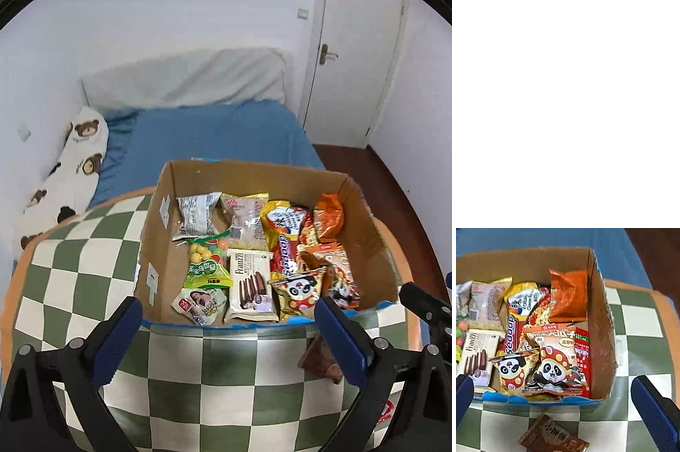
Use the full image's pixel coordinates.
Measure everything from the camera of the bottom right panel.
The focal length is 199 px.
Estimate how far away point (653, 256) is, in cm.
138.6
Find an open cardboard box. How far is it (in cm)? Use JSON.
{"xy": [604, 328], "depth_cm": 25.7}
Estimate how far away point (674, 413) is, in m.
0.07
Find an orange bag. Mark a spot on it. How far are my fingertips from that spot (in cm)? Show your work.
Where the fingertips would meet: pixel (553, 372), depth ≈ 12.9 cm
Orange bag: pixel (569, 296), depth ≈ 31.2 cm
Ahead = object depth - fingertip depth = 31.2 - 12.9 = 18.3 cm
Right of the fingertips ≈ 2.7 cm
Down from the fingertips ≈ -7.1 cm
Total distance = √(ahead² + right² + down²) = √(18.3² + 2.7² + (-7.1)²) = 19.8 cm
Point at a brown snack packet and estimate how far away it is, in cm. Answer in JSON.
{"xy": [554, 443], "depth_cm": 24.6}
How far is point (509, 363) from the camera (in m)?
0.27
